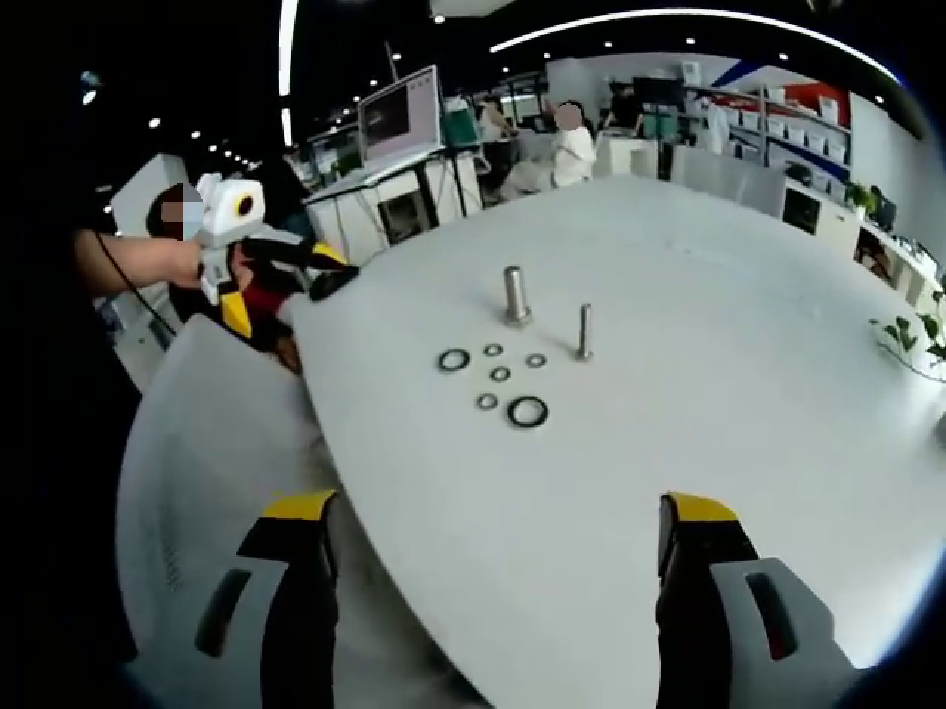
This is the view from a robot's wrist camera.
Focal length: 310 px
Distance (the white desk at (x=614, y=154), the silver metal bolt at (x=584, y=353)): 3320 mm
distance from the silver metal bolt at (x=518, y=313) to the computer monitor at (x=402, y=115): 724 mm
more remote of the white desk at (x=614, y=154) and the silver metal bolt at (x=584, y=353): The white desk
